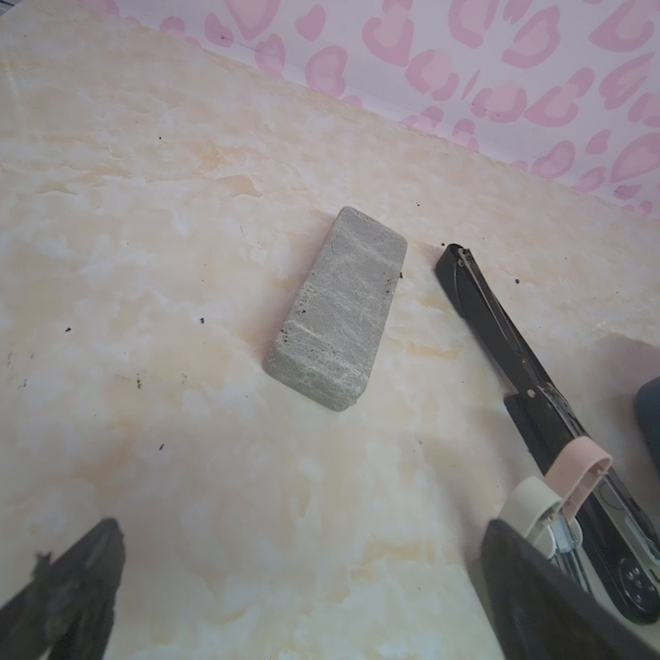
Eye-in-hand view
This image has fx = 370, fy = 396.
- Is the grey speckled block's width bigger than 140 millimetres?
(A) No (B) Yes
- A
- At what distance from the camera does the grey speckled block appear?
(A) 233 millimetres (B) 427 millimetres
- A
